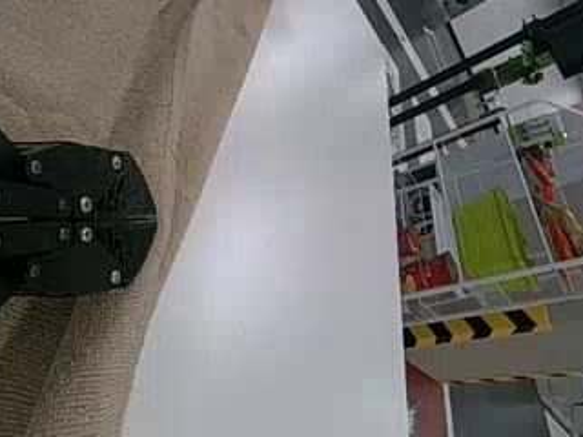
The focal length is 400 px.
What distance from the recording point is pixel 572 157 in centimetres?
196.7

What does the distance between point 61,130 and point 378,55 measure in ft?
2.218

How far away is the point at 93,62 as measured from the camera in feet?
0.793

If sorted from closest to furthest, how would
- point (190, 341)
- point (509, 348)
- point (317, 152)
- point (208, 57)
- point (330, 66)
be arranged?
point (190, 341), point (208, 57), point (317, 152), point (330, 66), point (509, 348)

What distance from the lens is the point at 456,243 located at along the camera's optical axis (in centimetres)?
148.9

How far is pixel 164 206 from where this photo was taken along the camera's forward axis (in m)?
0.222

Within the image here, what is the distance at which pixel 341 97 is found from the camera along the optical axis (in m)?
0.552

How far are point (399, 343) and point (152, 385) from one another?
0.315 metres

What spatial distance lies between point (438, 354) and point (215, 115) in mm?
2290

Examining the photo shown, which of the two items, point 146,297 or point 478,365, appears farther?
point 478,365

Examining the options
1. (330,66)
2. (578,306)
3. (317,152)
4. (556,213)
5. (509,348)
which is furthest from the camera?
(509,348)

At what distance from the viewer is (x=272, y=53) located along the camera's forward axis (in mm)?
434

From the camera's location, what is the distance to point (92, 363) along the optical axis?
0.564ft

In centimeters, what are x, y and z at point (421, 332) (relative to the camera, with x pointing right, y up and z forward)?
(68.5, -60.1, 208.8)

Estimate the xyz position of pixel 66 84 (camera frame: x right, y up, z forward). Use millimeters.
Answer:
(-129, 76, 223)

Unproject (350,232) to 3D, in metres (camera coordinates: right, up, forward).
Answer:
(0.066, -0.015, 0.446)

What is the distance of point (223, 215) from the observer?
0.294 m

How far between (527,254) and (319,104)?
127.5 centimetres

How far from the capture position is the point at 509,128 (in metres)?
1.610

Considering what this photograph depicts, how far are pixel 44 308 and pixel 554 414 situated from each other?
7407 mm

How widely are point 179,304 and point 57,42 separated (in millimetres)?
171

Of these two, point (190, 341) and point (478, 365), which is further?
point (478, 365)

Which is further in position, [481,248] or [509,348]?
[509,348]
